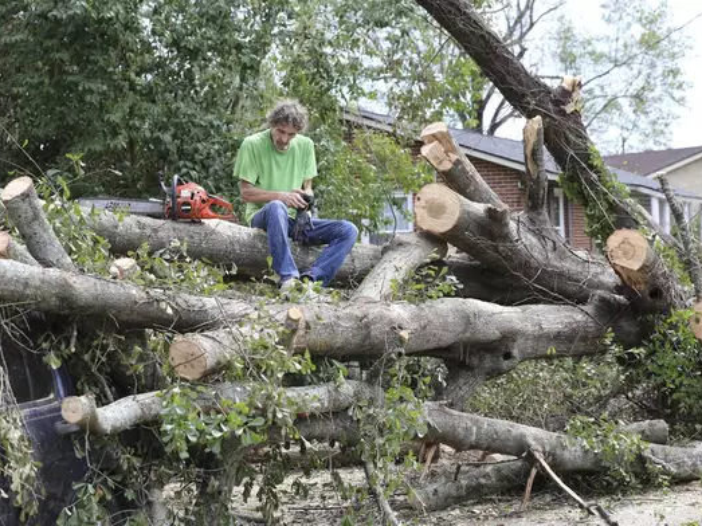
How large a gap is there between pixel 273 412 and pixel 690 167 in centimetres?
3606

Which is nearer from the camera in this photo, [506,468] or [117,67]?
[506,468]

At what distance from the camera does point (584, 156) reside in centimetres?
959

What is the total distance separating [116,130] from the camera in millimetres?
12551

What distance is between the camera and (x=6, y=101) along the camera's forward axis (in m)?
13.2

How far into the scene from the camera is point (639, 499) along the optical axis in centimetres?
763

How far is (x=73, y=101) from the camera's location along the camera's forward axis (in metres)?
12.5

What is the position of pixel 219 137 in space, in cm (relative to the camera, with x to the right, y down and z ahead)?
(-153, -146, 1272)

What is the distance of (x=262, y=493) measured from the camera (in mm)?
6032

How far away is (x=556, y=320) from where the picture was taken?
344 inches

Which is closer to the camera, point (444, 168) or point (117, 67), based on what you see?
point (444, 168)

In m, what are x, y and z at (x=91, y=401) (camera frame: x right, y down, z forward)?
(-1.14, 0.61, 4.80)

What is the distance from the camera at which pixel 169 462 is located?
5587 mm

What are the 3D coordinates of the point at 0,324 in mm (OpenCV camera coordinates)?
(-1609, 281, 5002)

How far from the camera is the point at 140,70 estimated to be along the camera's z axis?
12612mm

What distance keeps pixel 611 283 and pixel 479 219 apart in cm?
187

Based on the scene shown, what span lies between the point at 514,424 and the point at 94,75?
6951 mm

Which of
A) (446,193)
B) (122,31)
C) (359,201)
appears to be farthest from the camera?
(359,201)

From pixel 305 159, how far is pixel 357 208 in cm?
609

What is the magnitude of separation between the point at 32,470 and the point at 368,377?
8.18 feet

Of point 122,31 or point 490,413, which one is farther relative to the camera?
point 122,31

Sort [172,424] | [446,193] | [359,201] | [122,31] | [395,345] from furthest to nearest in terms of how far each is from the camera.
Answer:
[359,201], [122,31], [446,193], [395,345], [172,424]

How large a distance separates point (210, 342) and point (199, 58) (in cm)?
770
